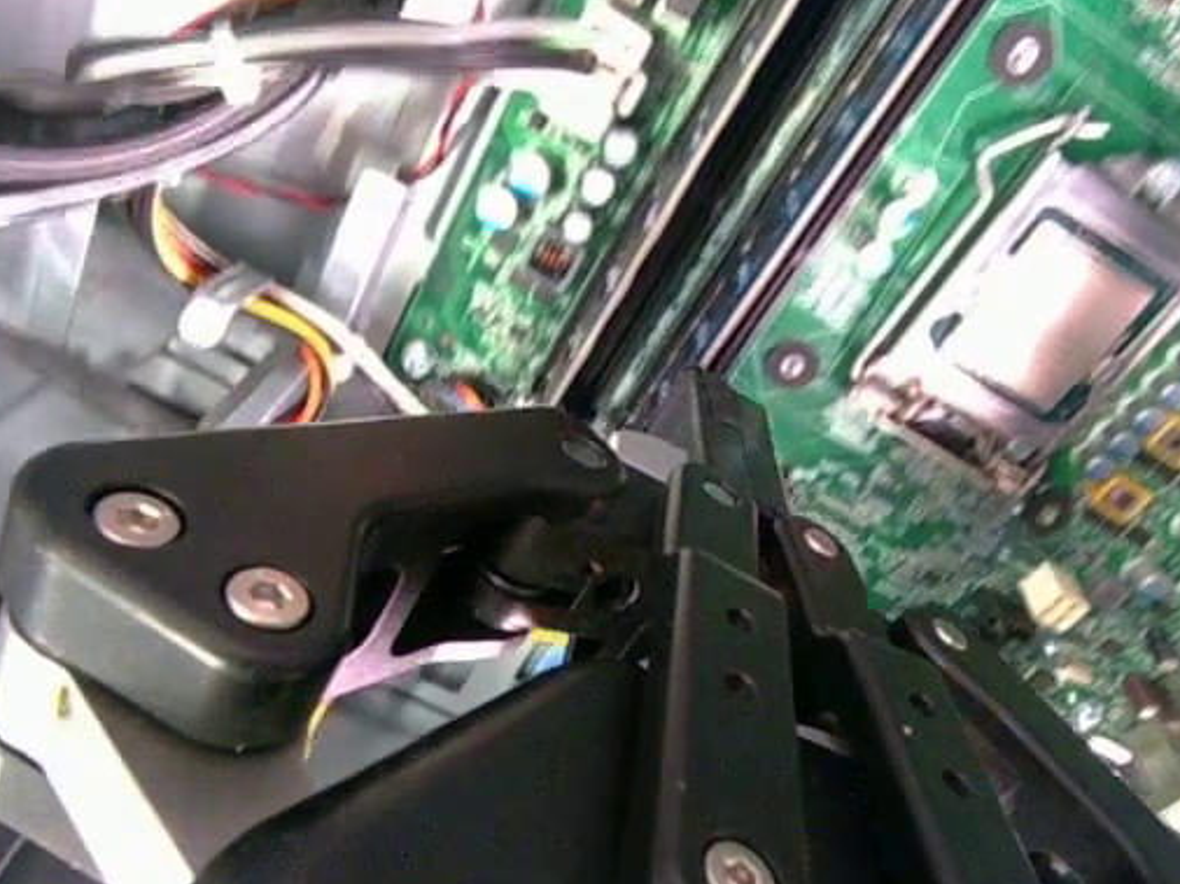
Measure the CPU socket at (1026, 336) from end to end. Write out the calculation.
Real span ≈ 6.7 cm
Edge pixels: (927, 448), (1146, 203)
Span in pixels = √((1146 − 927)² + (448 − 203)²) = 329 px
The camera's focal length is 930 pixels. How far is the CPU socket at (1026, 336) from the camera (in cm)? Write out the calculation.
Distance = focal length × real span / span in pixels = 930 × 6.7 / 329 = 18.9 cm
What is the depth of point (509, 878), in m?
0.07
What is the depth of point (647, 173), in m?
0.18
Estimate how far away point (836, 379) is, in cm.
20.9
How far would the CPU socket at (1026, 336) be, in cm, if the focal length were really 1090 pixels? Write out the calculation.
Distance = focal length × real span / span in pixels = 1090 × 6.7 / 329 = 22.2 cm
